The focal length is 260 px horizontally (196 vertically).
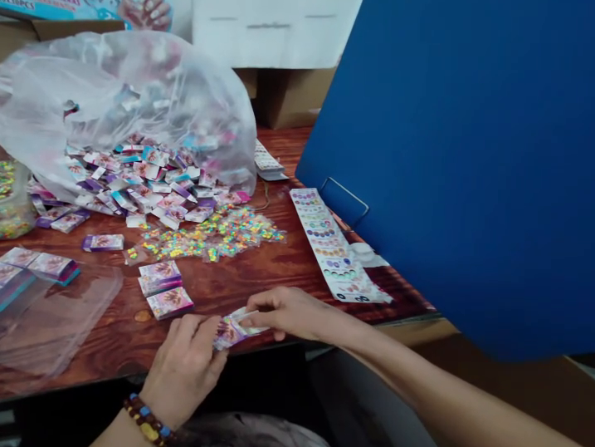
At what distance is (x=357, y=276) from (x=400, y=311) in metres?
0.088

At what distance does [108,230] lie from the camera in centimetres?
45.6

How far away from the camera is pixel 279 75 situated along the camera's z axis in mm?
982

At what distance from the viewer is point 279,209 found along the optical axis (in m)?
0.659

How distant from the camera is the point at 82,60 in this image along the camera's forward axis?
0.500 metres

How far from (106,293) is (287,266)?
1.064 feet

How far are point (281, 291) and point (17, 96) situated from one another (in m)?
0.592

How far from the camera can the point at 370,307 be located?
477mm

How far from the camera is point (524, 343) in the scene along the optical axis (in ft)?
2.118

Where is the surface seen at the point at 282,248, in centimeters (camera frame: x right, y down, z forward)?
(-2.9, 6.6, 54.2)

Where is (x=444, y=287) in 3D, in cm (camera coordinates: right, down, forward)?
(25.8, 16.6, 64.2)

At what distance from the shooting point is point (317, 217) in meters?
0.604

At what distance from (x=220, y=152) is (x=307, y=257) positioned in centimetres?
36.1

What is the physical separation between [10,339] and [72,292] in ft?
0.381

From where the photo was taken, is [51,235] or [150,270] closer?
[150,270]

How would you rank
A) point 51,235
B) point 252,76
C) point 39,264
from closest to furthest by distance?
1. point 39,264
2. point 51,235
3. point 252,76

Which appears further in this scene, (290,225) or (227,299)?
(290,225)

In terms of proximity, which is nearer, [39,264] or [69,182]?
[39,264]

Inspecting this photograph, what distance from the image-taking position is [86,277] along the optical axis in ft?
1.186

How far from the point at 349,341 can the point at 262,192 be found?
20.41 inches

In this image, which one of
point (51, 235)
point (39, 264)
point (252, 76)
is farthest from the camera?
point (252, 76)

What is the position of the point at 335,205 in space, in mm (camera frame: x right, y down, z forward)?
(74, -51, 665)

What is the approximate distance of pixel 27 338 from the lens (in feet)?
0.817
